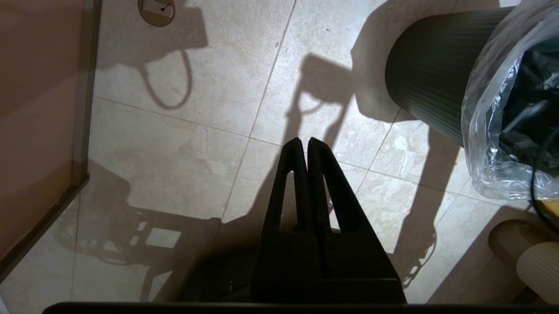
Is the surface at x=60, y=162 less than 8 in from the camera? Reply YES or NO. NO
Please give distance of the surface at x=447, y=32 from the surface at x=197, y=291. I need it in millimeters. 671 mm
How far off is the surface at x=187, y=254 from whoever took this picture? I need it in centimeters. 71.8 cm
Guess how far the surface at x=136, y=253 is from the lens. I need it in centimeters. 69.1 cm
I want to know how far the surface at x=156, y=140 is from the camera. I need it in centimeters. 57.9 cm
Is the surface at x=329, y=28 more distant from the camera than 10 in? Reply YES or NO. YES
